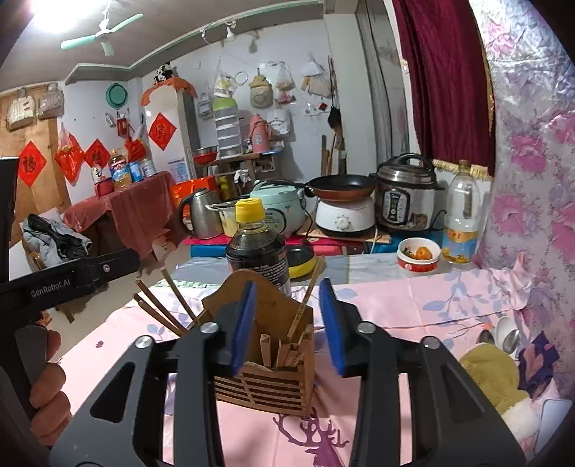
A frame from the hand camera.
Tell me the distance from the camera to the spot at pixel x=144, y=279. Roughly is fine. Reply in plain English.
The camera is separated from the spot at pixel x=144, y=279 by 156 cm.

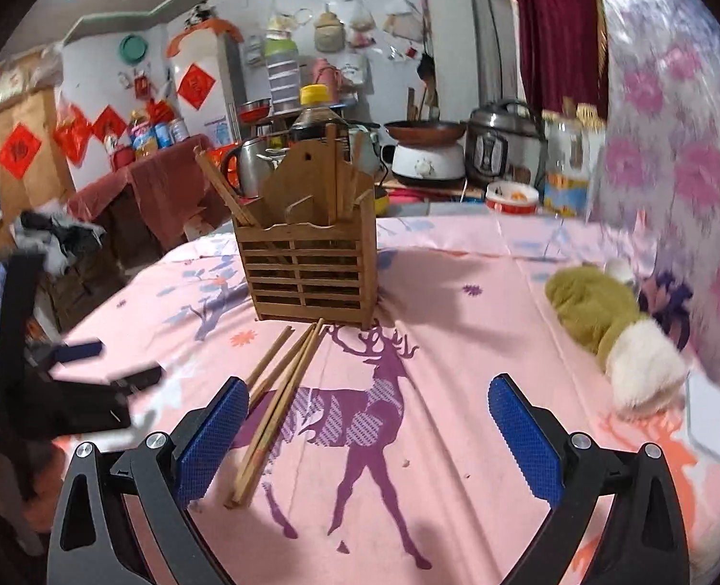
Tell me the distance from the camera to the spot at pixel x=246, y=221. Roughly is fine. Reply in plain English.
The camera is separated from the spot at pixel x=246, y=221 by 29 cm.

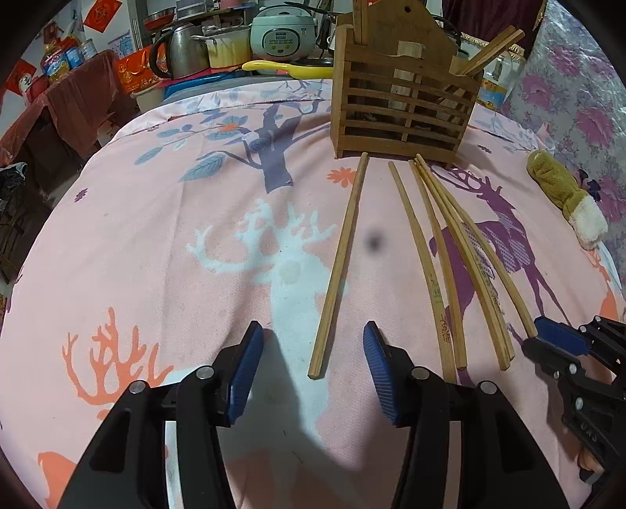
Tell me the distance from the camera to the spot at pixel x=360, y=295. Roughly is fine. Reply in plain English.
The camera is separated from the spot at pixel x=360, y=295 by 14 cm.

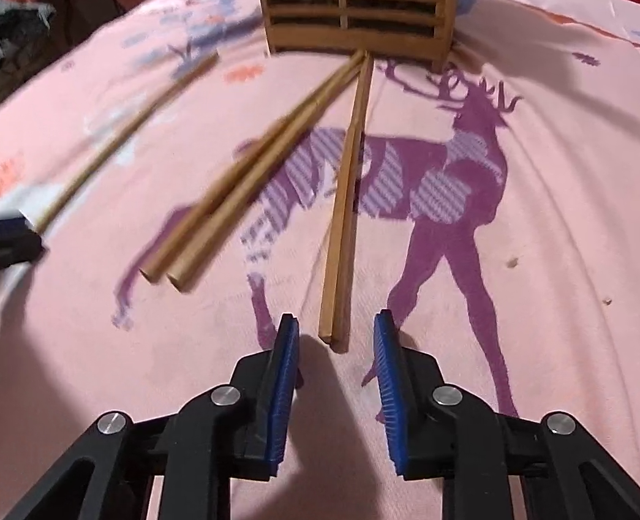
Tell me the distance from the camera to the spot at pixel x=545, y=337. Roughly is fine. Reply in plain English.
The camera is separated from the spot at pixel x=545, y=337 by 11 cm.

